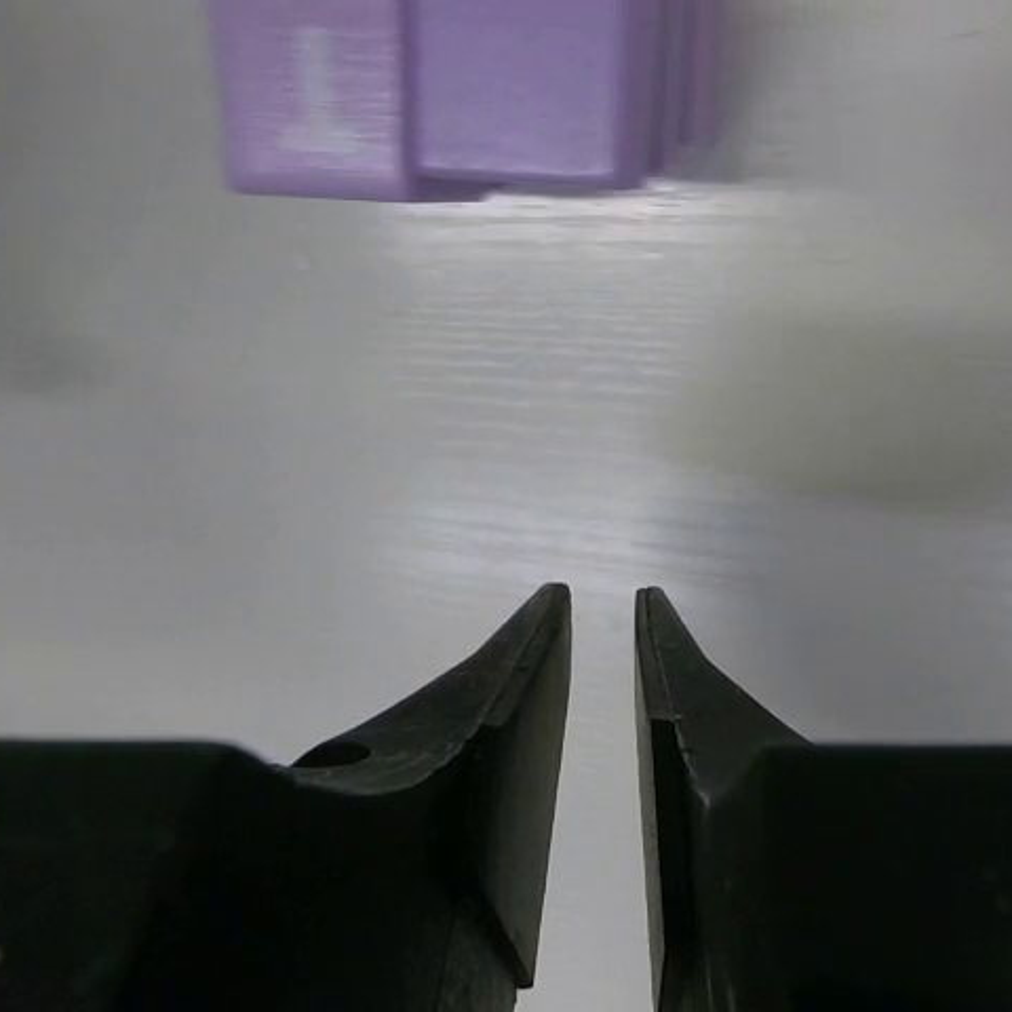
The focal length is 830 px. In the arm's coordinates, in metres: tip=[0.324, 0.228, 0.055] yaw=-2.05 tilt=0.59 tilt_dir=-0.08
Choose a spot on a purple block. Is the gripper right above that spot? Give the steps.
Purple block: at (536, 89)
Where the gripper would land: (651, 529)
Offset right in the image ≈ -0.001 m
Offset up in the image ≈ 0.082 m
Image right, in the arm's axes = (cos(yaw), sin(yaw)) = (cos(-2.05), sin(-2.05)) = (-0.461, -0.887)
Image up, in the arm's axes = (-sin(yaw), cos(yaw)) = (0.887, -0.461)
Move = offset right × image right + offset up × image up = -0.001 × (-0.461, -0.887) + 0.082 × (0.887, -0.461) = (0.073, -0.037) m
Goal = tip + move = (0.324, 0.228) + (0.073, -0.037) = (0.397, 0.191) m
Distance to move = √(0.073² + (-0.037)²) = 0.082 m
Lined up (within 0.02 m)? 0.082 ≥ 0.02, so no
